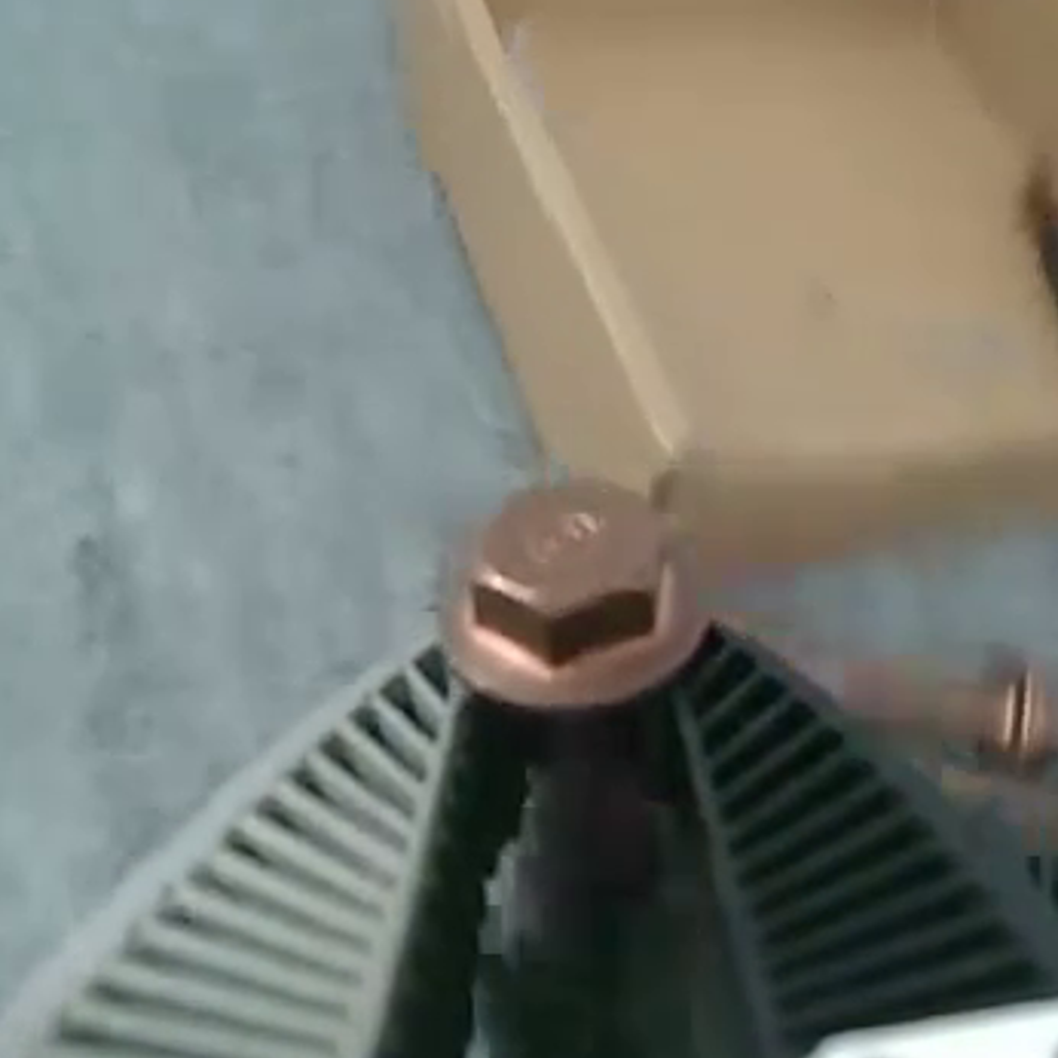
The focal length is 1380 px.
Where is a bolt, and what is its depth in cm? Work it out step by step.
Location: (567, 591)
Edges: (453, 653), (677, 547)
Apparent size = √((677 - 453)² + (653 - 547)²) = 248 px
Actual size ≈ 2.1 cm
Distance = focal length · actual size / apparent size = 1380 · 2.1 / 248 = 11.7 cm
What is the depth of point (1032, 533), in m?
0.236
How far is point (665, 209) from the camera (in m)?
0.284
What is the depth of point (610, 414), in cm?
19.9
